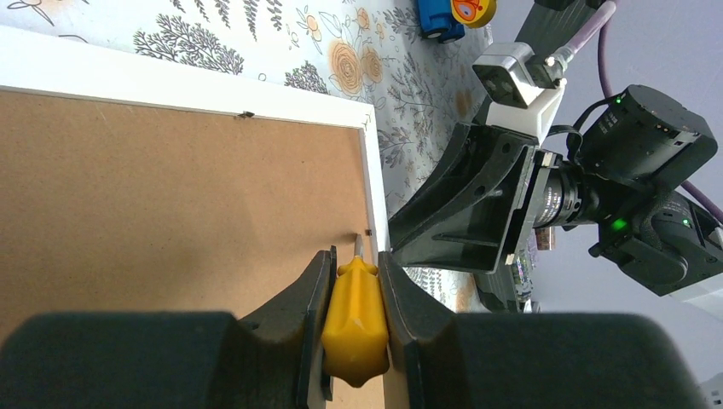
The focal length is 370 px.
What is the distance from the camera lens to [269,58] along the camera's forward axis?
0.22m

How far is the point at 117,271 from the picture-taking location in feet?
0.41

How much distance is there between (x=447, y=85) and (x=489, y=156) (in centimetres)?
21.4

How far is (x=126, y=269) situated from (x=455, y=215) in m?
0.20

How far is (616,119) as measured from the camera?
0.858 ft

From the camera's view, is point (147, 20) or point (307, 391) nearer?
point (307, 391)

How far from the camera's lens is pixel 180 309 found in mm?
142

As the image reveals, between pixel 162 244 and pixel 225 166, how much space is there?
0.04m

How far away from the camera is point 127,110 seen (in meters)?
0.13

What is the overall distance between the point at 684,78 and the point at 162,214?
2.567ft

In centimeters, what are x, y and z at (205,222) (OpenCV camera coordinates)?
(-6.6, 0.6, 15.2)

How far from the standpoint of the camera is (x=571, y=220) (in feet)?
0.99

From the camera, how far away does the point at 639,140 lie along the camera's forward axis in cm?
25.4

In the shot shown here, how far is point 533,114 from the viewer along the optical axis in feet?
0.82

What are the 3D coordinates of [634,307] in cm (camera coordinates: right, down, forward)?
(57.1, 20.8, 76.3)

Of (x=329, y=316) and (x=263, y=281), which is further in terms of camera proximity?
(x=263, y=281)

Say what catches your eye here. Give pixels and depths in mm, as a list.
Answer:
- yellow screwdriver (355, 327): 88 mm

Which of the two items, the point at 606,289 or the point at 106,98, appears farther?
the point at 606,289
